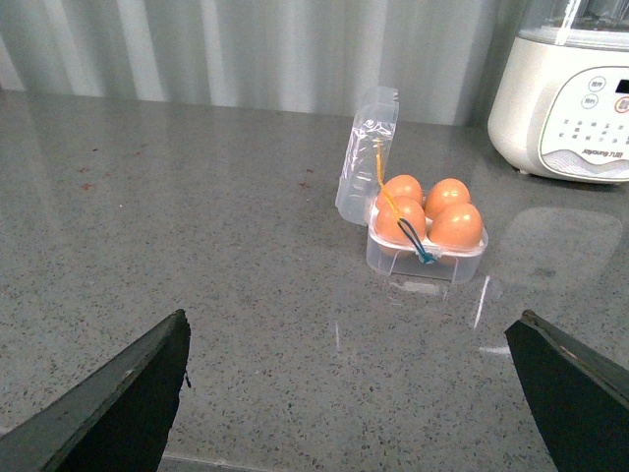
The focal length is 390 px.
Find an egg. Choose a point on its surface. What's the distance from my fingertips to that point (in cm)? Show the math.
Where the fingertips would meet: at (348, 324), depth: about 10.2 cm
Egg: at (457, 226), depth: about 31.3 cm
Forward = object depth - fingertip depth = 31.3 - 10.2 = 21.1 cm
Right of the fingertips: about 10.6 cm
Down from the fingertips: about -3.4 cm
Total distance = sqrt(forward^2 + right^2 + down^2) = sqrt(21.1^2 + 10.6^2 + (-3.4)^2) = 23.9 cm
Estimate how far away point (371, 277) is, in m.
0.333
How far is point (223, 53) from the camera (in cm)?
72.8
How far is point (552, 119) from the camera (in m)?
0.474
